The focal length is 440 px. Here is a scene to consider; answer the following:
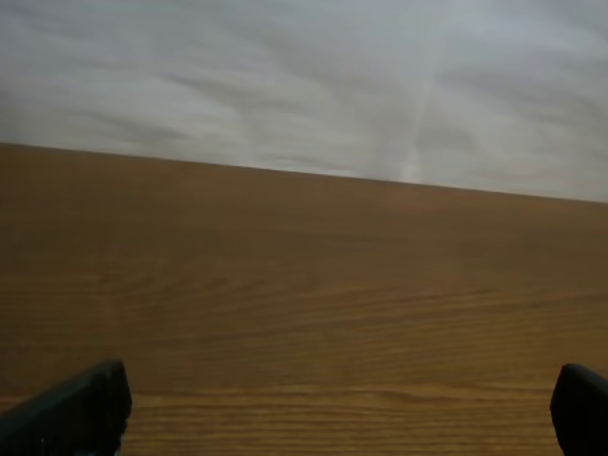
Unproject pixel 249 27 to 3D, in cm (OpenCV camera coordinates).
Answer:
(-6.5, -24.5, 54.5)

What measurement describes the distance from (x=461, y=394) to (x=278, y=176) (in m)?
0.39

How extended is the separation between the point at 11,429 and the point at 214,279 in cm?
33.5

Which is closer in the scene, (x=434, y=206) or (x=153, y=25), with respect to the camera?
(x=153, y=25)

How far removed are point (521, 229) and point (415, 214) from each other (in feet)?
0.51

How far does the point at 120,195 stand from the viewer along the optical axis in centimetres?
51.3

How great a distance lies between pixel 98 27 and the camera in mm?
529

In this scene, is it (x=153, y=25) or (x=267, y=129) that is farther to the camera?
(x=267, y=129)

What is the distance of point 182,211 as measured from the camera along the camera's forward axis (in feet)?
1.65

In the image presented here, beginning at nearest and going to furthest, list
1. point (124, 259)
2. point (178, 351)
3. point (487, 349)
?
point (178, 351), point (487, 349), point (124, 259)

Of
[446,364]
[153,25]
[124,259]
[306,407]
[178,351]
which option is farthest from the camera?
[153,25]

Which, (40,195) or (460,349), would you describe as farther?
(40,195)

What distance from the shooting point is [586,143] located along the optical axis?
0.68m

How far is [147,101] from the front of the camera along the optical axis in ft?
1.89

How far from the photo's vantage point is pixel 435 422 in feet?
0.99

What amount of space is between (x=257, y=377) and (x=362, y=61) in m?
0.43

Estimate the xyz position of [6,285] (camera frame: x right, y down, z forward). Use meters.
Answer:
(-0.235, 0.045, 0.365)

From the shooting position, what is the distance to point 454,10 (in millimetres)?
556

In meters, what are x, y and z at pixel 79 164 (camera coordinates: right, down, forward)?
(-0.277, -0.079, 0.567)

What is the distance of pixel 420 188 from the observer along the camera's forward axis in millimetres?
666

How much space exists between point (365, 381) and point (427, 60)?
44.5cm

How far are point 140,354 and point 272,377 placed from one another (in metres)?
0.10

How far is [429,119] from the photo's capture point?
0.63 m
